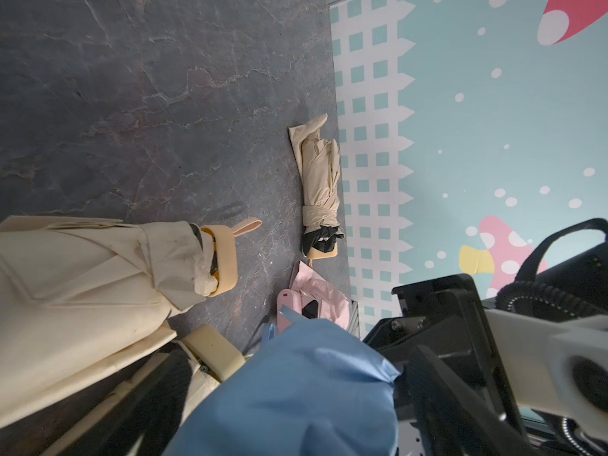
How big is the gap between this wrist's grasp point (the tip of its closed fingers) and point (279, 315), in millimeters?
245

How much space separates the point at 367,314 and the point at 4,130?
79.5 cm

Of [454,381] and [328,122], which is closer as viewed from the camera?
[454,381]

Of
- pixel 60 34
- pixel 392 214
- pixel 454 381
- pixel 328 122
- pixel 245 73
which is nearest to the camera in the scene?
pixel 454 381

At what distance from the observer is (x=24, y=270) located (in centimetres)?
9.3

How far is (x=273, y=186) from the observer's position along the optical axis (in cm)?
33.3

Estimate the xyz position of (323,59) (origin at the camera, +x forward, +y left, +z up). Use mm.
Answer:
(481, -36, 302)

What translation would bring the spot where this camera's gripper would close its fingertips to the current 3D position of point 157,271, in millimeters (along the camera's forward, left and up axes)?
(43, 79, 25)

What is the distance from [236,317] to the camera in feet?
0.905

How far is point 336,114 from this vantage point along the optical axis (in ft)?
1.837

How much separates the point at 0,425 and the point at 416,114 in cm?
64.6

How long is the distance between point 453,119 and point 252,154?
1.481ft

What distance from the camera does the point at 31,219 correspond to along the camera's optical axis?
113mm

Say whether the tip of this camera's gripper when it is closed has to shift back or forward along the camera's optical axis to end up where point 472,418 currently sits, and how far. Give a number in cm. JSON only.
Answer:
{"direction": "back", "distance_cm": 3.1}

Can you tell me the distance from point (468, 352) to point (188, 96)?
27.0 centimetres

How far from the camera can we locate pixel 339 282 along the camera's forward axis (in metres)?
0.624

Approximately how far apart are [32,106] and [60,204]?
1.85 inches

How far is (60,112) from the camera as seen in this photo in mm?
132

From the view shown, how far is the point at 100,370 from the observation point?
0.121 m

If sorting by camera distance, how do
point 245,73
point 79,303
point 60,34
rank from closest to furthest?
point 79,303, point 60,34, point 245,73

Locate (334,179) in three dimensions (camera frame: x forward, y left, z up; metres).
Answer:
(0.401, -0.047, 0.072)

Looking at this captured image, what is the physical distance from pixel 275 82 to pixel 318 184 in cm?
14.3

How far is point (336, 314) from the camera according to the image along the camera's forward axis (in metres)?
0.397

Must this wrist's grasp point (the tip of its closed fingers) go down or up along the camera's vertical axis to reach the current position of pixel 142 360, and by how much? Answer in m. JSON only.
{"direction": "down", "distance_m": 0.039}

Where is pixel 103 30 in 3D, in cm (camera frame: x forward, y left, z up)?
(14.9, 12.3, 11.3)

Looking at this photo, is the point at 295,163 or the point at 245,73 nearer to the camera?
the point at 245,73

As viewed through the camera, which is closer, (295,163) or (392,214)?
(295,163)
